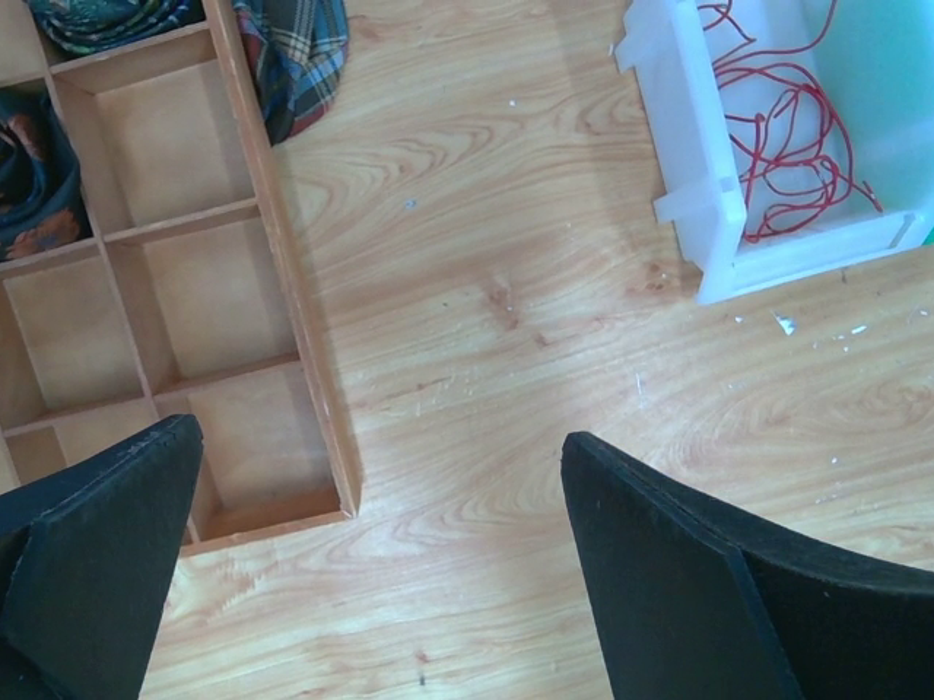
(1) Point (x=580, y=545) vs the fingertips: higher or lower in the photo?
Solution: lower
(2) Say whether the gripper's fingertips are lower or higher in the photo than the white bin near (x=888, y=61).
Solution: lower
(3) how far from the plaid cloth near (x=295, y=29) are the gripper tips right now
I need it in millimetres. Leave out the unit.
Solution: 261
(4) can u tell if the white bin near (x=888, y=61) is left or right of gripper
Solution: right
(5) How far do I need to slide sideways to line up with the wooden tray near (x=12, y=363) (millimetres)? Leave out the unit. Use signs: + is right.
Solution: -209
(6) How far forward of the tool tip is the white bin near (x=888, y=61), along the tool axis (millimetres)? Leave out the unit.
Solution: 239
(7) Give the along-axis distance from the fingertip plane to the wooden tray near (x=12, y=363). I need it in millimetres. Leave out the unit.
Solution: 136
